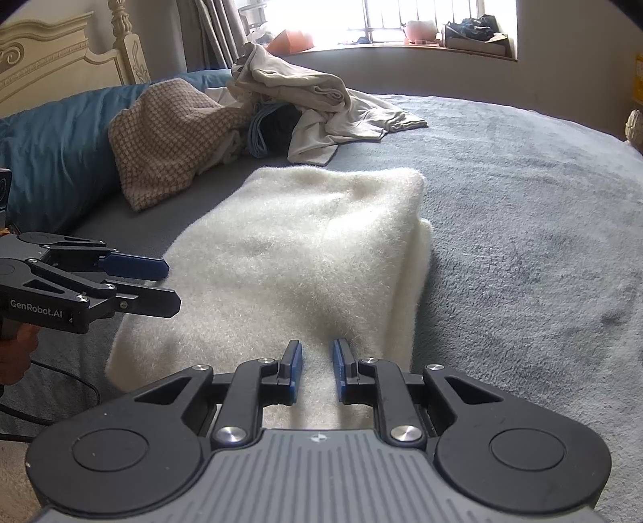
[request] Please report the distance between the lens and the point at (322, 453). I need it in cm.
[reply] 5.1 cm
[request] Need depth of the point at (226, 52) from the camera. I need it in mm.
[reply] 1139 mm
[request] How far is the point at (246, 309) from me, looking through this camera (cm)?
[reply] 19.0 cm
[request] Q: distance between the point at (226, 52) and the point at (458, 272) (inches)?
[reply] 60.7 in
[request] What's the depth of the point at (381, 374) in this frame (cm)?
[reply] 8.4 cm
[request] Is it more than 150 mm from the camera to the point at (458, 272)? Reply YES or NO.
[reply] YES
